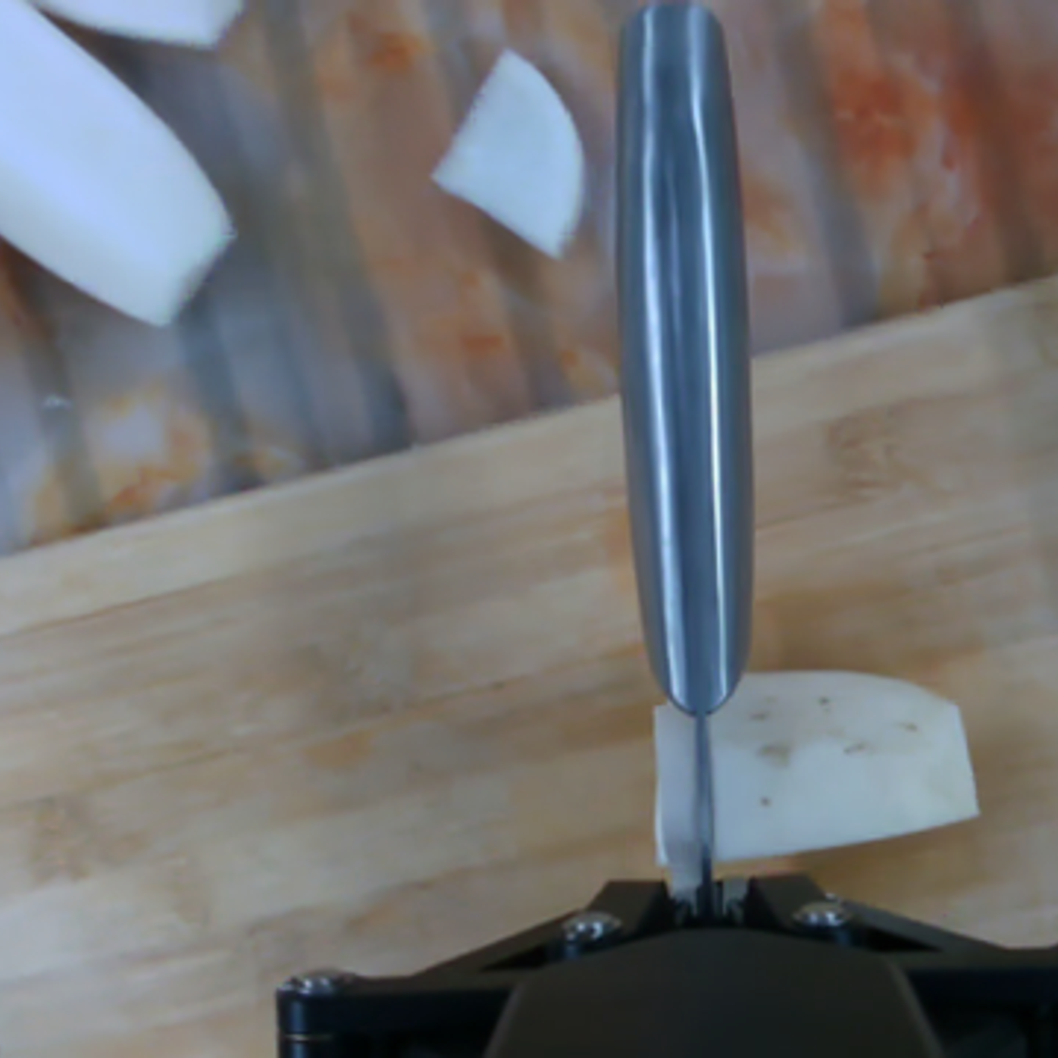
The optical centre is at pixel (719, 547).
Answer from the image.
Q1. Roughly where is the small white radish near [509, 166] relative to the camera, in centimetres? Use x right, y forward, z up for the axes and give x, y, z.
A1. -5.1, 32.1, 9.2

